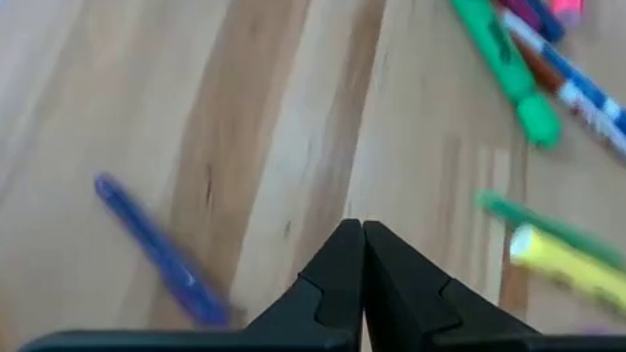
I want to know how far the green marker at 498,48 is from the camera. Report lengths in m. Answer: 0.250 m.
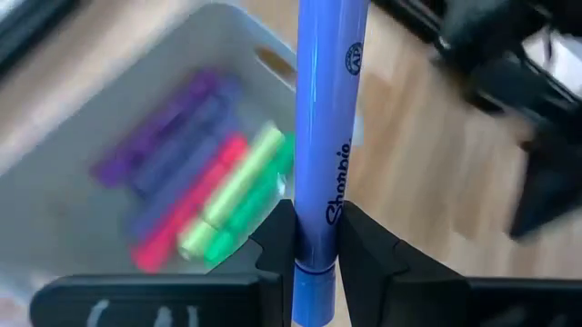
I want to know how far the barrel at 316,250 is from the camera. Report lengths in m. Answer: 0.091 m.
